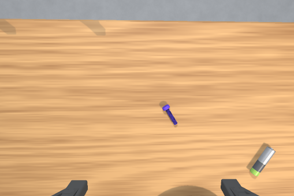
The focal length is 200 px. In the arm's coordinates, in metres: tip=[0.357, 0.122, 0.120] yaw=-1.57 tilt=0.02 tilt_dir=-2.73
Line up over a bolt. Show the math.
Bolt: pixel (170, 114)
Spot straight below the gripper: (154, 112)
Error right in the picture ≈ 0.024 m
Error up in the picture ≈ 0.000 m
Picture right, in the arm's axes = (cos(yaw), sin(yaw)) = (cos(-1.57), sin(-1.57)) = (0.001, -1.000)
Picture up, in the arm's axes = (-sin(yaw), cos(yaw)) = (1.000, 0.001)
Move = error right × picture right + error up × picture up = 0.024 × (0.001, -1.000) + 0.000 × (1.000, 0.001) = (0.000, -0.024) m
New position = tip + move = (0.357, 0.122) + (0.000, -0.024) = (0.357, 0.098) m
Length of the move = √(0.000² + (-0.024)²) = 0.024 m
Lined up before the move (within 0.02 m)? 0.024 ≥ 0.02, so no
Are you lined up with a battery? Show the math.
Battery: pixel (262, 161)
Spot straight below the gripper: (154, 112)
Error right in the picture ≈ 0.173 m
Error up in the picture ≈ -0.075 m
Picture right, in the arm's axes = (cos(yaw), sin(yaw)) = (cos(-1.57), sin(-1.57)) = (0.001, -1.000)
Picture up, in the arm's axes = (-sin(yaw), cos(yaw)) = (1.000, 0.001)
Move = error right × picture right + error up × picture up = 0.173 × (0.001, -1.000) + (-0.075) × (1.000, 0.001) = (-0.075, -0.173) m
New position = tip + move = (0.357, 0.122) + (-0.075, -0.173) = (0.282, -0.051) m
Length of the move = √((-0.075)² + (-0.173)²) = 0.189 m
Lined up (within 0.02 m)? 0.189 ≥ 0.02, so no
